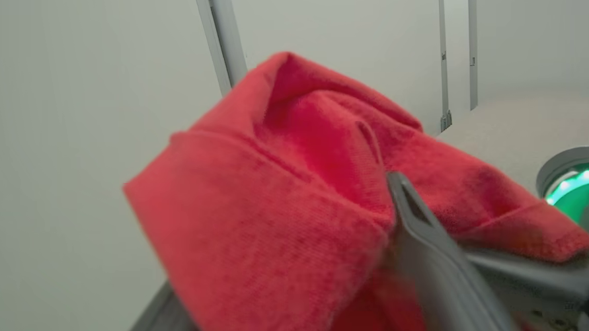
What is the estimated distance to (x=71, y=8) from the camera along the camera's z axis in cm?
47.7

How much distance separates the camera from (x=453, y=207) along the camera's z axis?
95mm

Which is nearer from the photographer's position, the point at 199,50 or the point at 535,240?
the point at 535,240

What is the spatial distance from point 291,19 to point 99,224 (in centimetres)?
57.5

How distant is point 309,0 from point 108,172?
1.932ft

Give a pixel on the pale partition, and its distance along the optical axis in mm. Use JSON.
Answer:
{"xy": [6, 129], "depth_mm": 450}

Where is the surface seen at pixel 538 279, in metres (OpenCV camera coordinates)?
(0.072, 0.034, 0.088)

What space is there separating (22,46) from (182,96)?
0.746ft

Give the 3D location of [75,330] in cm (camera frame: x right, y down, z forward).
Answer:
(-34.1, 25.9, 53.4)

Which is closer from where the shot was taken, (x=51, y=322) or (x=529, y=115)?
(x=51, y=322)

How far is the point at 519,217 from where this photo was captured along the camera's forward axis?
92 millimetres

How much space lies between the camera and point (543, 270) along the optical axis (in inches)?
3.52

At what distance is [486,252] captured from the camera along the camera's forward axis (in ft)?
0.315

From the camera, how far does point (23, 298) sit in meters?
0.483

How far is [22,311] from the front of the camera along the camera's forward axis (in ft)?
1.584

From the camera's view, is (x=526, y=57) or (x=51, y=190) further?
(x=526, y=57)

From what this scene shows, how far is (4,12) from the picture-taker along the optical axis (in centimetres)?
42.9

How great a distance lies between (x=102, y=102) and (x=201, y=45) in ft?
0.662
